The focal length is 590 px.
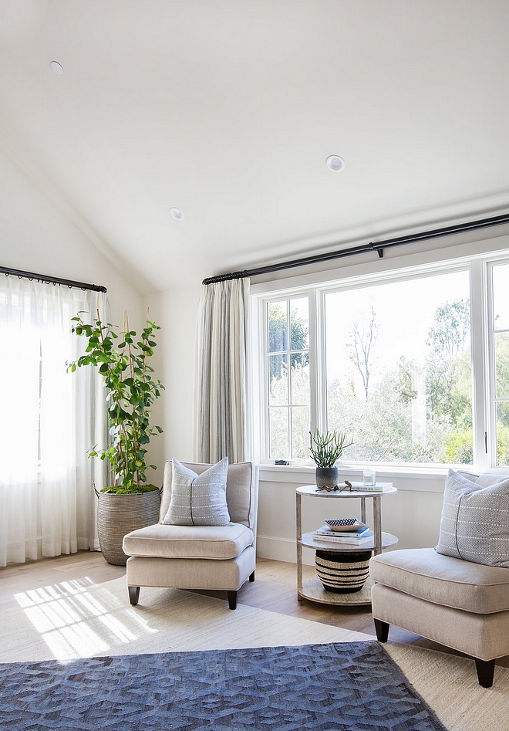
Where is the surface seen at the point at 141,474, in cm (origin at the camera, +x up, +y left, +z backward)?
(-90, 94, -489)

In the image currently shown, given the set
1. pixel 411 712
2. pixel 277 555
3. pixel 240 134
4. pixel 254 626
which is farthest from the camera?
pixel 277 555

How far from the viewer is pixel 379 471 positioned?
4074mm

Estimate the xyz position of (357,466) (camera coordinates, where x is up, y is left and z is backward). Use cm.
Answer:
(-74, -75, -430)

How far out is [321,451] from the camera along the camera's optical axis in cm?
398

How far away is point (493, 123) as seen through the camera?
3.19 meters

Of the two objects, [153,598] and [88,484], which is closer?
[153,598]

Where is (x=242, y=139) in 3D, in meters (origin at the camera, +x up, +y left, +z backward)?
(1.47, 0.08, -3.83)

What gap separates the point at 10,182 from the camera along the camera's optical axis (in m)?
4.79

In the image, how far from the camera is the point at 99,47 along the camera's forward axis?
3.54 meters

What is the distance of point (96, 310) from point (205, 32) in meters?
2.79

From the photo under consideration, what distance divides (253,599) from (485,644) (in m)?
1.59

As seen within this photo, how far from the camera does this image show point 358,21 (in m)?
2.89

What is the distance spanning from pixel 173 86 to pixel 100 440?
3.02 m

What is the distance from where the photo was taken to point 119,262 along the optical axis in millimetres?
5574

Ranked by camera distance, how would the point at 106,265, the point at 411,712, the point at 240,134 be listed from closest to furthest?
1. the point at 411,712
2. the point at 240,134
3. the point at 106,265

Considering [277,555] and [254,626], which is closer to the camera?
[254,626]

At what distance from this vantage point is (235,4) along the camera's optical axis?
9.77ft

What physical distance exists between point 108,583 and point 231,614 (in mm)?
1134

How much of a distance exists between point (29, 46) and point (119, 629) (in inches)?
140

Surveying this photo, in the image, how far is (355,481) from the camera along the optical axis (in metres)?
4.19

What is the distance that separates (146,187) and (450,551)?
336cm
